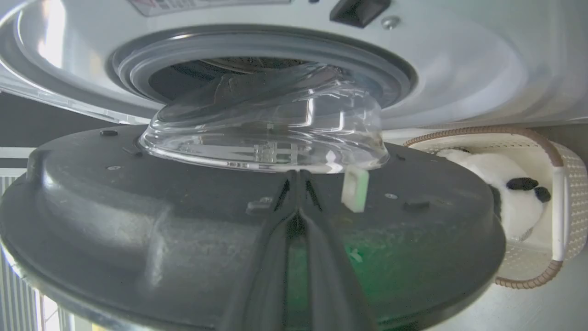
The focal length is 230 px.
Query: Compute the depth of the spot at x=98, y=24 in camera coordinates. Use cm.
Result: About 11.2 centimetres.
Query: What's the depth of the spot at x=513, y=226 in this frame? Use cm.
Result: 34.3 centimetres or so.
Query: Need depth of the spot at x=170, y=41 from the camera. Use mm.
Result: That's 135 millimetres.
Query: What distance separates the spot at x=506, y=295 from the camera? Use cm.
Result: That's 42.9 centimetres.
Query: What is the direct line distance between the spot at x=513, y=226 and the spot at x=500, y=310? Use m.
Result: I'd say 0.238 metres.
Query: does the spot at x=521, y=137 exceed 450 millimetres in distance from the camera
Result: no
